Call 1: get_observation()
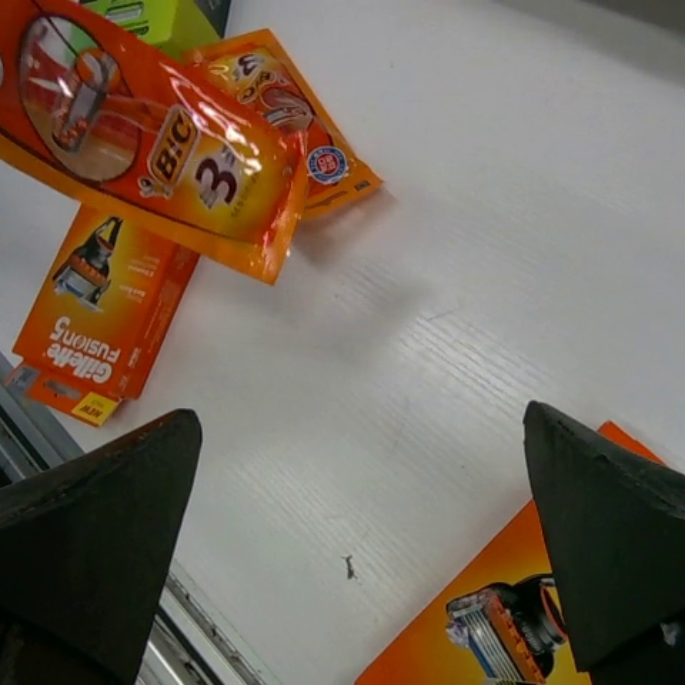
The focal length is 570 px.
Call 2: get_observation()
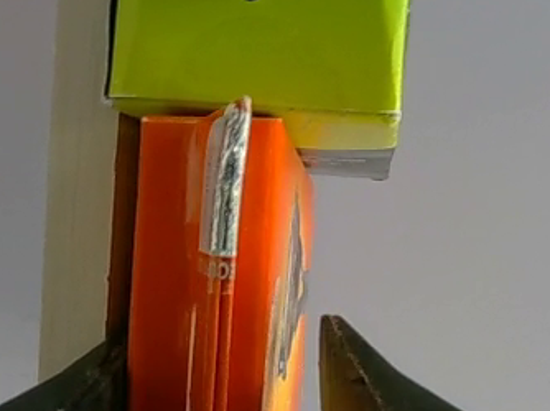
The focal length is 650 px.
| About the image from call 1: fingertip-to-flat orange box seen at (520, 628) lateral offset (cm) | 7 to the right |
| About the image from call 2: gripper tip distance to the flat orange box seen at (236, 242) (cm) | 5 |
